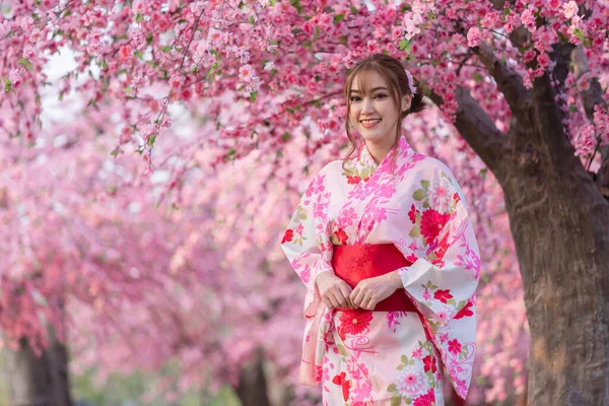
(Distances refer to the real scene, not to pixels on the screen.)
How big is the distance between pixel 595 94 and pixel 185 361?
62.7ft

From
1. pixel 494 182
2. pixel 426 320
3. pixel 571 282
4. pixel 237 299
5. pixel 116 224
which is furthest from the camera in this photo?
pixel 237 299

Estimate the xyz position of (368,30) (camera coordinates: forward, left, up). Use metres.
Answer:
(6.72, -0.28, 0.74)

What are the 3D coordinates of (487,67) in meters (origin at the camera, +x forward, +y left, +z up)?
(6.74, -0.79, 0.58)

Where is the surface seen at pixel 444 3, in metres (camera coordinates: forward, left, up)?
(6.13, -0.55, 0.78)

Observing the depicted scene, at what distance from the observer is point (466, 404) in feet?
69.4

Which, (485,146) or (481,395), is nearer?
(485,146)

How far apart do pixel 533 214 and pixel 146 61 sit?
72.9 inches

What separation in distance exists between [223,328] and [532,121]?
20128 mm

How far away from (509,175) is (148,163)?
1714 millimetres

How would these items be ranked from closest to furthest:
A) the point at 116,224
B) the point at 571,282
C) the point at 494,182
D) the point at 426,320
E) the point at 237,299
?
the point at 426,320
the point at 571,282
the point at 494,182
the point at 116,224
the point at 237,299

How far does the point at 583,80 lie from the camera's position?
680cm

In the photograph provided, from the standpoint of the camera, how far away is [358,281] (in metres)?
4.95

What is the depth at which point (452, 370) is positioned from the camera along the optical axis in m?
4.98

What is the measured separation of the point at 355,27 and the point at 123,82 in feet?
5.35

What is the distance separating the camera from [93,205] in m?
17.3

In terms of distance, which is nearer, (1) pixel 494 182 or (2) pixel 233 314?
(1) pixel 494 182

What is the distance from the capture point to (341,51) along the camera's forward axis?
7.45 meters

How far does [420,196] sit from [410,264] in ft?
0.75

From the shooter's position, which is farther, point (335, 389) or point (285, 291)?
point (285, 291)

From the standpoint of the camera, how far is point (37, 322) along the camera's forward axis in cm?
1710

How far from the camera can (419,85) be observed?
562cm

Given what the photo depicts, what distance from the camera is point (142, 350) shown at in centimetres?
2499
